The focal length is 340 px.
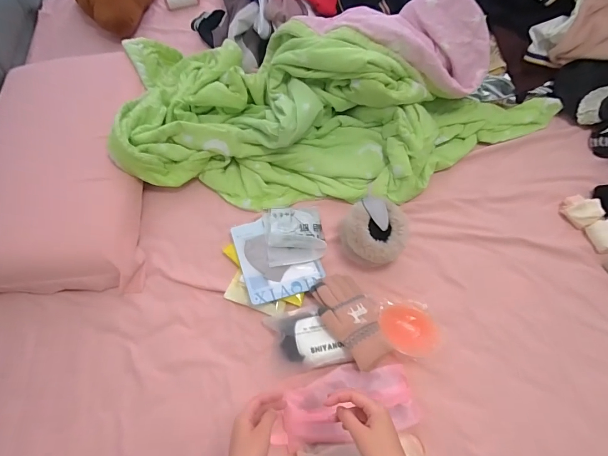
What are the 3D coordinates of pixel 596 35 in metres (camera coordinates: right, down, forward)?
(0.718, -0.473, 0.846)

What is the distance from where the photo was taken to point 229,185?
2.972 feet

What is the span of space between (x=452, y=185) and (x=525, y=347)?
0.39 metres

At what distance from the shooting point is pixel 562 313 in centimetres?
74.3

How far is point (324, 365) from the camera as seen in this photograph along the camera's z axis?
0.69 m

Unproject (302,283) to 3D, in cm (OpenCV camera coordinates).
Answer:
(-0.3, 12.3, 76.2)

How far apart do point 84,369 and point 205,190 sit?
19.26 inches

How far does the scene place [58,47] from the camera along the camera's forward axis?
106.2 centimetres

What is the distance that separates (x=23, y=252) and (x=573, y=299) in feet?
4.46

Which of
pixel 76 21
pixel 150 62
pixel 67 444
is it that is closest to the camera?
pixel 67 444

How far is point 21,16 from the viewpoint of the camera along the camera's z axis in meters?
1.12

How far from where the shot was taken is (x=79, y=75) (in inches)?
41.18

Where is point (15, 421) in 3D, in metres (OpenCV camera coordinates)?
(-0.592, 0.398, 0.706)

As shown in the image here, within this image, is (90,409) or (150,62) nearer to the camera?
(90,409)

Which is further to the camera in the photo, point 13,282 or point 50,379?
point 13,282

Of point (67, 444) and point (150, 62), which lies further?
point (150, 62)

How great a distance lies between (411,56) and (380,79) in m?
0.13

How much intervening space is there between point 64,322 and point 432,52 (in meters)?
1.06

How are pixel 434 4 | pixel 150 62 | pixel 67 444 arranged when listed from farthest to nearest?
pixel 150 62, pixel 434 4, pixel 67 444

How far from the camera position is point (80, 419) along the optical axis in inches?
27.83

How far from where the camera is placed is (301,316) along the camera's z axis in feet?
2.40

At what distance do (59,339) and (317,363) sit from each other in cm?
58.1

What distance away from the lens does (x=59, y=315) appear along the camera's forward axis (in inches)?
30.70
